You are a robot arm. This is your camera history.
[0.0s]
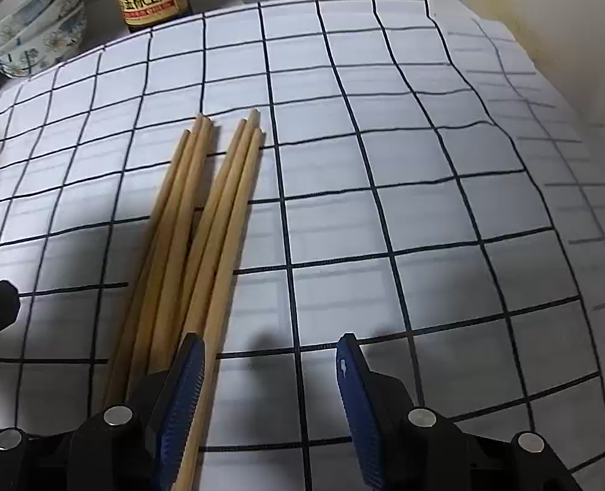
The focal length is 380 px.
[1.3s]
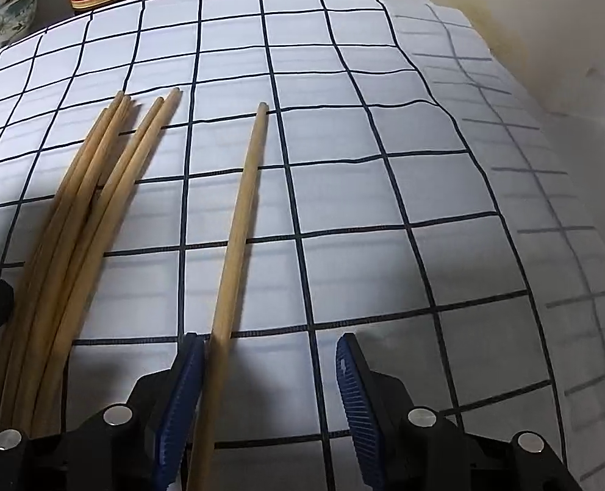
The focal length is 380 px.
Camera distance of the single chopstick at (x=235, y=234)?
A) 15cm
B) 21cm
A)
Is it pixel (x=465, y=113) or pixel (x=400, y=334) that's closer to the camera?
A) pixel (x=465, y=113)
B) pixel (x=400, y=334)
B)
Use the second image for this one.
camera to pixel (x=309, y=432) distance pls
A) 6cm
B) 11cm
B)
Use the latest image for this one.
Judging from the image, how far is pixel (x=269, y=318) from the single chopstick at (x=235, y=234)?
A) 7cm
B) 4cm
B)
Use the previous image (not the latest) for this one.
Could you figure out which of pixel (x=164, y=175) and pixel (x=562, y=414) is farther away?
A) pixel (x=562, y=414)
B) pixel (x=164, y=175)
B)
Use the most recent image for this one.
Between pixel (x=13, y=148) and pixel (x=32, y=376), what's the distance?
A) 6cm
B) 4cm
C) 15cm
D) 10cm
C)
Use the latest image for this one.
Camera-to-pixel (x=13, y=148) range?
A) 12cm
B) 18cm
B)
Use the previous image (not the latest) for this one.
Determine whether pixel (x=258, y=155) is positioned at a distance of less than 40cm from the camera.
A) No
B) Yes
B)
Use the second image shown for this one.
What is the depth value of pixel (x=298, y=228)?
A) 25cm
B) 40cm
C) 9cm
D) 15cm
D)
